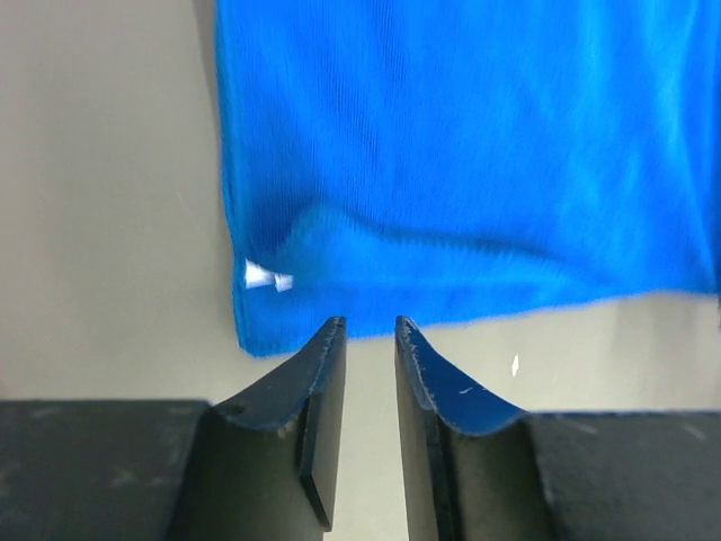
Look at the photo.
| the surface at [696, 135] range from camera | 26.6 cm. |
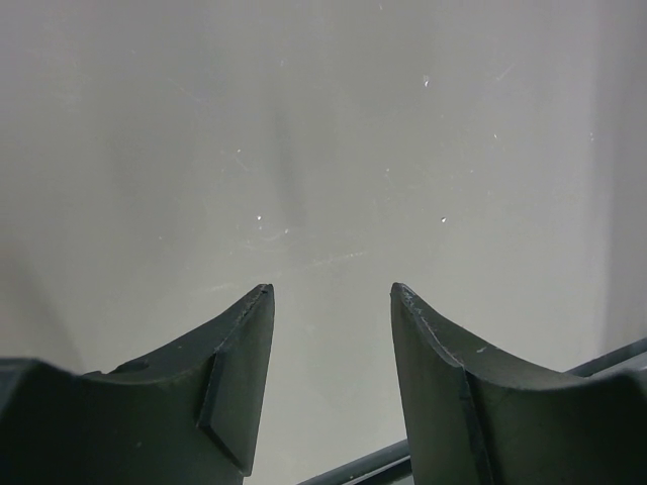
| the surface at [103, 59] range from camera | 21.6 cm. |
